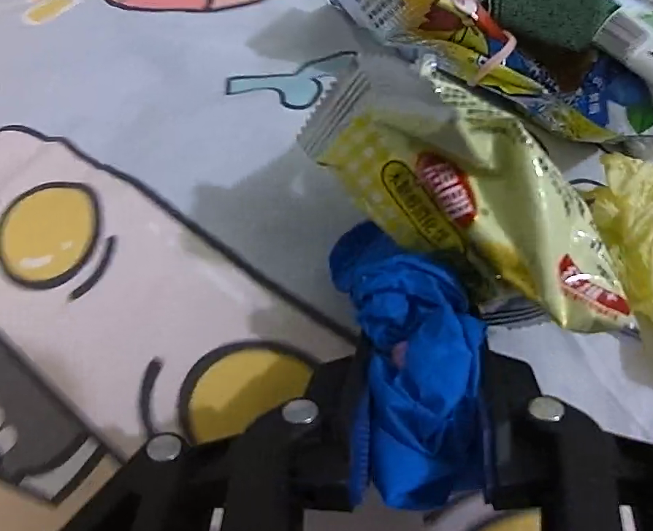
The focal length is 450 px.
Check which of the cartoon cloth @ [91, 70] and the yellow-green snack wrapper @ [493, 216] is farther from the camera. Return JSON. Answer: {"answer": "cartoon cloth"}
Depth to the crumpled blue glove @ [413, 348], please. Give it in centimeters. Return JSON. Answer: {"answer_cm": 9.6}
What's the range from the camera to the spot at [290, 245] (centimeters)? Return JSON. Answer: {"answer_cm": 15.0}
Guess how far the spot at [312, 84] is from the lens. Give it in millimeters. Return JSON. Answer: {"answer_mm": 190}
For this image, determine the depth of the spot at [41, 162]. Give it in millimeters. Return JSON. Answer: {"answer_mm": 162}
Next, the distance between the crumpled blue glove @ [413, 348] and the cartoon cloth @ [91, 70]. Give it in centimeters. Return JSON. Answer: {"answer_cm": 20.6}
